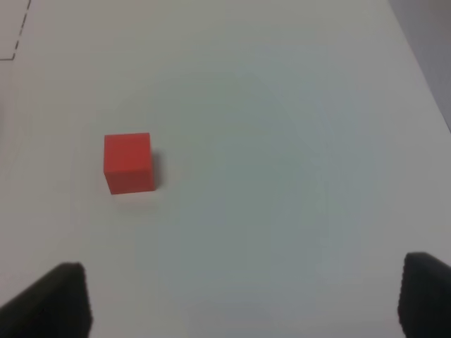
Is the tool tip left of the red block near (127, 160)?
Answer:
No.
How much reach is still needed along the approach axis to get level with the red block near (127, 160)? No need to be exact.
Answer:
~10 in.
